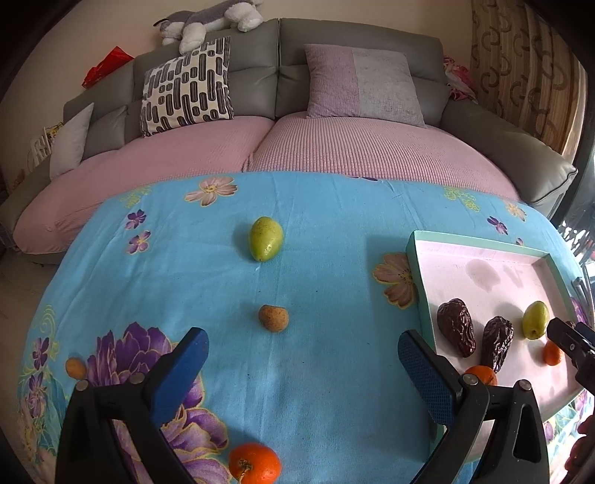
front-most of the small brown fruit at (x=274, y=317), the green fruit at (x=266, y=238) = the small brown fruit
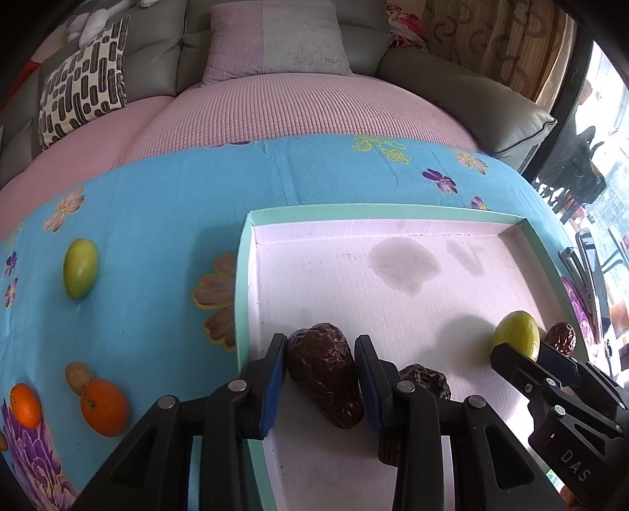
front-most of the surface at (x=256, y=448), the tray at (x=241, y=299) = the surface at (x=256, y=448)
